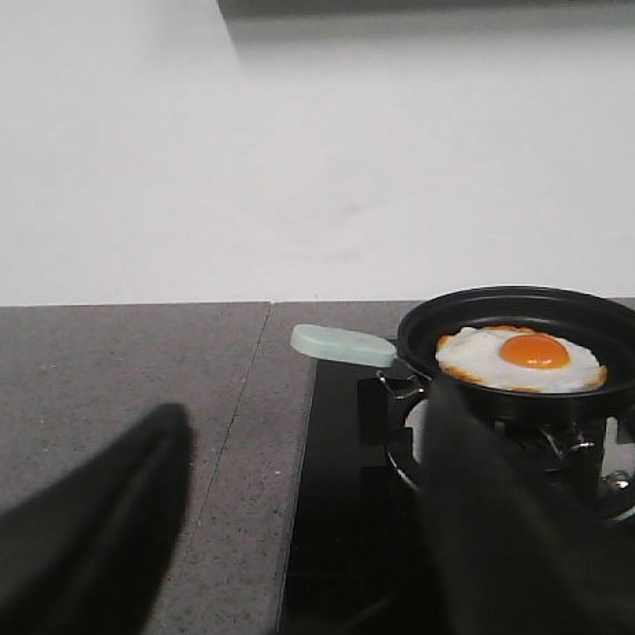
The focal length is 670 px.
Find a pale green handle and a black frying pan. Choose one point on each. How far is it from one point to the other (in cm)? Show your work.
Pale green handle: pixel (344, 345), depth ≈ 39.3 cm
Black frying pan: pixel (634, 340), depth ≈ 45.7 cm
Difference in the image plane ≈ 19.7 cm
Depth difference = 45.7 - 39.3 = 6.4 cm
Total distance = √(difference in the image plane² + depth difference²) = √(19.7² + 6.4²) = 20.7 cm
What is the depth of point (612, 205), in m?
0.678
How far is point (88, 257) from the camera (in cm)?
73.7
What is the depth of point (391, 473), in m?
0.454
